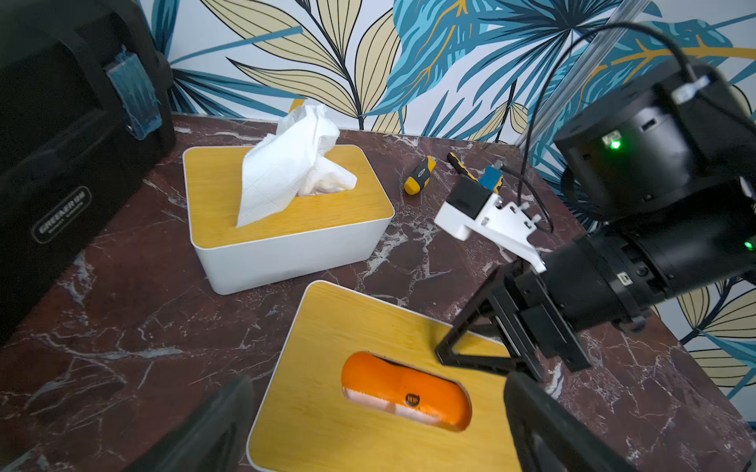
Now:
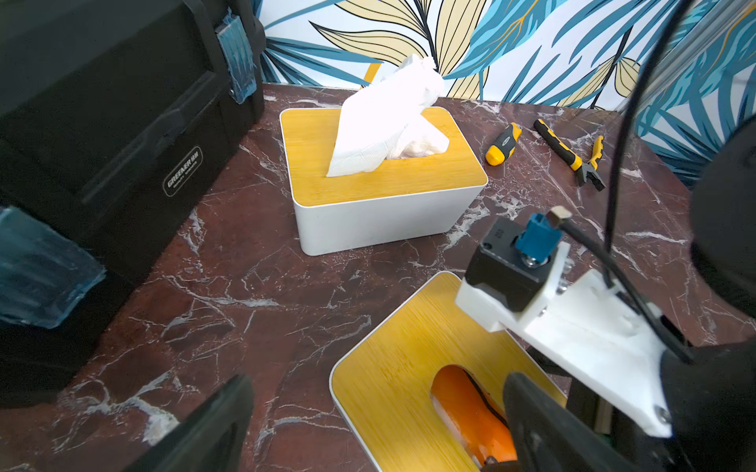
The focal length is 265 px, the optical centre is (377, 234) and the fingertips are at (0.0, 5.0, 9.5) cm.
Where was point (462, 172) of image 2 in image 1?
[371, 206]
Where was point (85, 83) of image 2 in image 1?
out of view
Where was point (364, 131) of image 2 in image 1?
[267, 174]
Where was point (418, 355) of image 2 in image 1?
[325, 373]
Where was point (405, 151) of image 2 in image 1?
[317, 188]
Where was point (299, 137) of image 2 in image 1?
[202, 176]
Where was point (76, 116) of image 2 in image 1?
out of view
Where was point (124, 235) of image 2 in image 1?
out of view
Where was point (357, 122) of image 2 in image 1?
[260, 164]
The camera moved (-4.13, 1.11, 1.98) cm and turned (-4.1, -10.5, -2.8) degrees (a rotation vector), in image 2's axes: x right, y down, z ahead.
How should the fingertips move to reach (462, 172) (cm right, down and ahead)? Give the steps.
Same point in image 1: (371, 206)
Lens distortion: small
Corrected for the turn = (371, 206) rotated by (4.1, 10.5, 2.8) degrees = (422, 187)
Disparity in x = 422 - 462 = -40 px
Pixels from centre = 422 - 377 = 45 px
Depth = (focal length · move right - pixels from centre · move ahead) / disparity = (265 · (-4.13) - 45 · 1.98) / (-40) = (-1094.45 - 89.1) / (-40) = -1183.55 / (-40) = 29.6 cm
Right of the camera ≈ 9.5 cm
Down from the camera ≈ -6.5 cm
Offset = (right, down, depth) - fingertips = (9.5, -6.5, 29.6) - (0.0, 5.0, 9.5) = (9.5, -11.5, 20.1) cm
Between the fingers? no
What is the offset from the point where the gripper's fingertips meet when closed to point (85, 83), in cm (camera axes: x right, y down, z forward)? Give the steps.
Same point in image 1: out of view, so can't triangulate
Estimated depth ≈ 17.0 cm
Right of the camera ≈ -18.8 cm
Down from the camera ≈ -9.2 cm
Offset = (right, down, depth) - fingertips = (-18.8, -9.2, 17.0) - (0.0, 5.0, 9.5) = (-18.8, -14.2, 7.5) cm
Between the fingers? no
